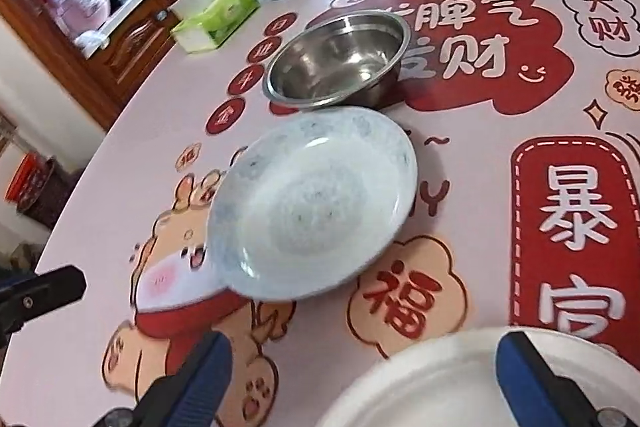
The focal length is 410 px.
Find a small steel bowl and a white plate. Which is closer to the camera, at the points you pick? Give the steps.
Small steel bowl: pixel (345, 61), depth ≈ 41.4 cm
White plate: pixel (320, 196), depth ≈ 32.8 cm
Comparison: 32.8 < 41.4
Answer: white plate
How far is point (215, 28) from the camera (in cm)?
57.5
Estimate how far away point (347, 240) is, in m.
0.299
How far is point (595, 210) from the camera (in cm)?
24.6
